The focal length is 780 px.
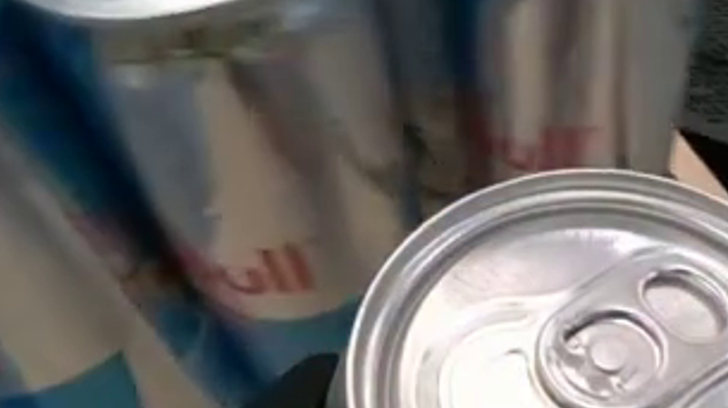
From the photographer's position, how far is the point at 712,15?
0.72m

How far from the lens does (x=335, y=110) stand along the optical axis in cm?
12.6

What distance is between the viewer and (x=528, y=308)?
0.278 ft

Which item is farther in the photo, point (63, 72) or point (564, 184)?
point (63, 72)

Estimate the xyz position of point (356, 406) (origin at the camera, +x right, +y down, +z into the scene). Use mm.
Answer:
(-1, 21, 81)

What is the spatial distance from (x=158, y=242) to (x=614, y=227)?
0.316ft

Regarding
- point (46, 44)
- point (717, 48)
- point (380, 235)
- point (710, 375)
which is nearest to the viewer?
point (710, 375)

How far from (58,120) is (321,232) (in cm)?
4.4

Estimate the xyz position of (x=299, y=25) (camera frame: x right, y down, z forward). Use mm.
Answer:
(-8, -24, 114)

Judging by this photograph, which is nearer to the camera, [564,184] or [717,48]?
[564,184]

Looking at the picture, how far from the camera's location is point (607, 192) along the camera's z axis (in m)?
0.09

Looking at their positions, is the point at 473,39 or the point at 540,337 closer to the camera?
the point at 540,337

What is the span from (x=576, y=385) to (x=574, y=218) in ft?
0.07

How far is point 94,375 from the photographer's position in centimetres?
16.0

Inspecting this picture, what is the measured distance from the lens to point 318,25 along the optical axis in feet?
0.38

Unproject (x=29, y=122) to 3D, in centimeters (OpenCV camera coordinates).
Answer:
(-4.9, -1.2, 13.0)

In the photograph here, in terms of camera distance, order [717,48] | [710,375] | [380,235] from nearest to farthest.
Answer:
[710,375]
[380,235]
[717,48]

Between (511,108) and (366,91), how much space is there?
32mm

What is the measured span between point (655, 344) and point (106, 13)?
8.0 centimetres

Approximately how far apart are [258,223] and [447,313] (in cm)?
5.8

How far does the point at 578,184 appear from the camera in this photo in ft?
0.31

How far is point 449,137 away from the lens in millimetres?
168

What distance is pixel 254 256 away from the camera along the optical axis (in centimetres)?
14.3
